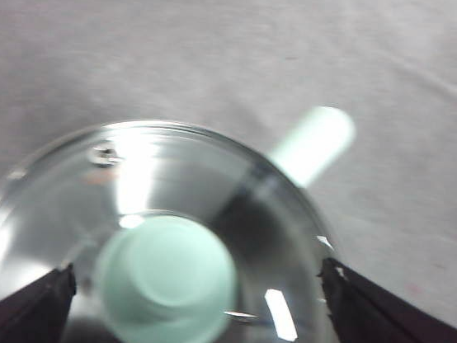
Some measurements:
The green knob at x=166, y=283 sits 0.014 m from the gripper's fingertips.
